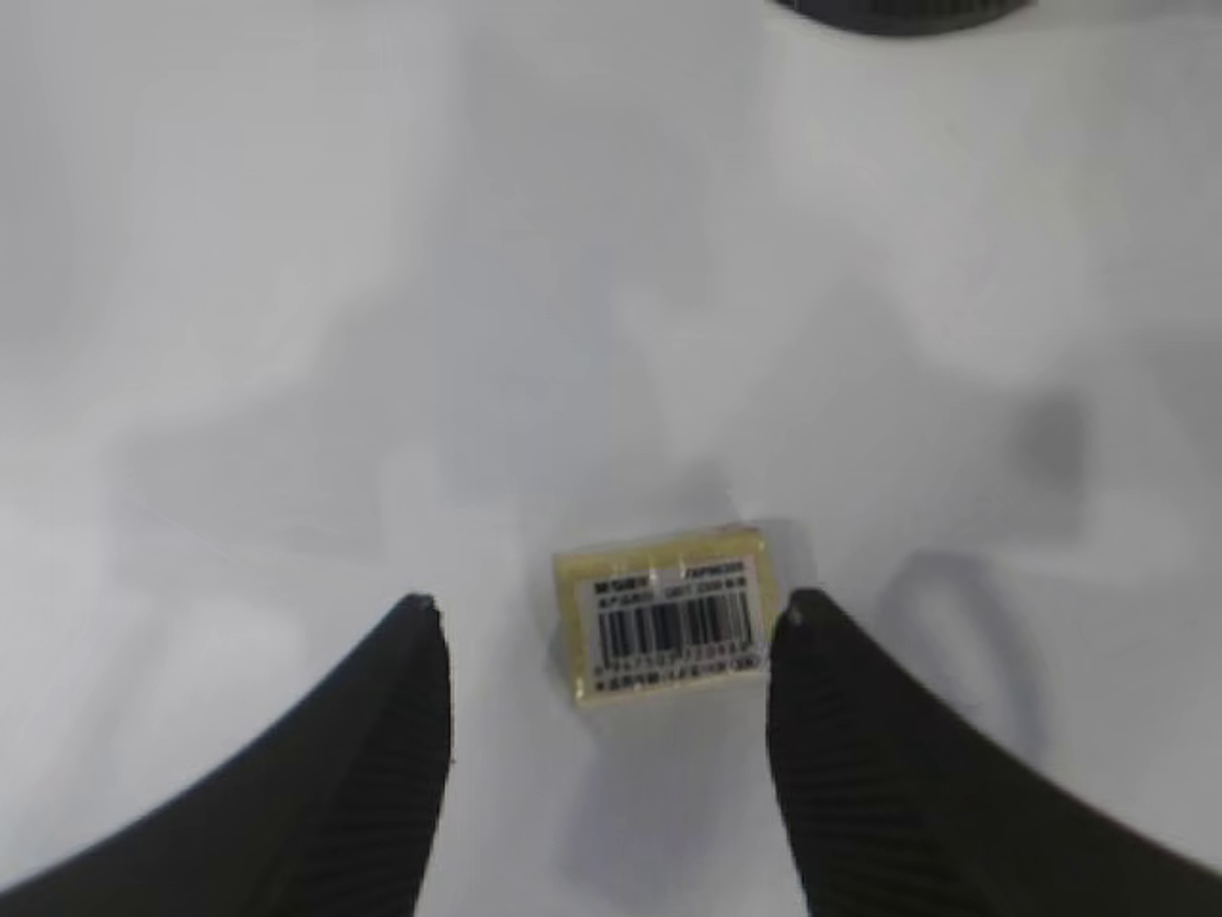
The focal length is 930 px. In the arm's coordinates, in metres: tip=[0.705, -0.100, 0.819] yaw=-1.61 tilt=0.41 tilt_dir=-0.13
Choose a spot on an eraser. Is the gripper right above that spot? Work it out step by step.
Eraser: at (669, 612)
Where the gripper would land: (598, 590)
Error right in the image ≈ 0.011 m
Error up in the image ≈ -0.004 m
Image right, in the arm's axes = (cos(yaw), sin(yaw)) = (cos(-1.61), sin(-1.61)) = (-0.039, -0.999)
Image up, in the arm's axes = (-sin(yaw), cos(yaw)) = (0.999, -0.039)
Move = error right · image right + error up · image up = 0.011 · (-0.039, -0.999) + (-0.004) · (0.999, -0.039) = (-0.004, -0.011) m
Target = tip + move = (0.705, -0.100) + (-0.004, -0.011) = (0.701, -0.111) m
Length of the move = √((-0.004)² + (-0.011)²) = 0.012 m
Lined up (within 0.02 m)? 0.012 < 0.02, so yes
